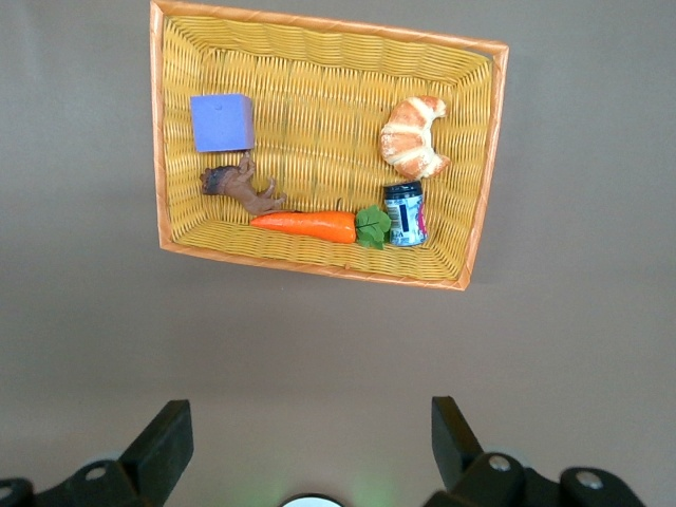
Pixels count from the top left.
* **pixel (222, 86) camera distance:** 20 inches
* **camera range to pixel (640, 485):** 25 inches
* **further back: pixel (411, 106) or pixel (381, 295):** pixel (381, 295)
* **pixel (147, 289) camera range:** 23 inches
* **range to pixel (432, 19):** 19 inches
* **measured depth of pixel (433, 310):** 23 inches
